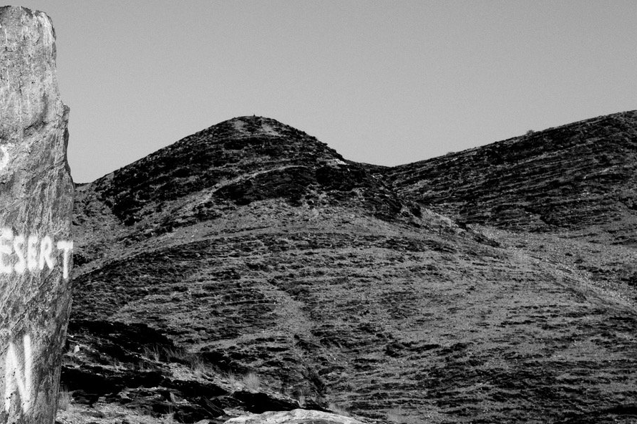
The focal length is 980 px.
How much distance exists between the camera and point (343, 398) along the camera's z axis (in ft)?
62.5

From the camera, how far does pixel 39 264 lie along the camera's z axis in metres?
8.20

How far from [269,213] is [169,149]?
37.7 ft

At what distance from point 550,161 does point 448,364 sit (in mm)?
27901

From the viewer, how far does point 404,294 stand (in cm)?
2557

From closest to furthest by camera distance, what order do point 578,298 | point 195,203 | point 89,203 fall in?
point 578,298, point 195,203, point 89,203

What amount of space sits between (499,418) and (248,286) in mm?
9768

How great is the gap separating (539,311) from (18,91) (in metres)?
18.3

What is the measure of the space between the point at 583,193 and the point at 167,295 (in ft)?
75.3

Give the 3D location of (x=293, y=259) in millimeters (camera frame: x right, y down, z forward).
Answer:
(-716, 1357, 28053)

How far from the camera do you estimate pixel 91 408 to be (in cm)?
1277

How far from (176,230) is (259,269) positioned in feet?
19.8

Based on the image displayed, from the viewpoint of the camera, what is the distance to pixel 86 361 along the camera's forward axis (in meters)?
15.7

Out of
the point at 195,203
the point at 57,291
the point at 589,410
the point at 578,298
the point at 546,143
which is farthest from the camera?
the point at 546,143

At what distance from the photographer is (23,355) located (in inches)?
315

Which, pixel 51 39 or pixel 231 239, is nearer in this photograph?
pixel 51 39

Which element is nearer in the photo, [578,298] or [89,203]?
[578,298]

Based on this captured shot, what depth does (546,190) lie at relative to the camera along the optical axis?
4396cm

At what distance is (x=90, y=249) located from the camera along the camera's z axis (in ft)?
112

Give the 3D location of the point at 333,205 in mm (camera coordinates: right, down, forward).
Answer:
(476, -232, 32943)

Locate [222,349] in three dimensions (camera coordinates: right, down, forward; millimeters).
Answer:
(-2144, 3060, 21747)

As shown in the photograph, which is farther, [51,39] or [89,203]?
[89,203]

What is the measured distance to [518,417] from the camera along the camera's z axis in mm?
17782
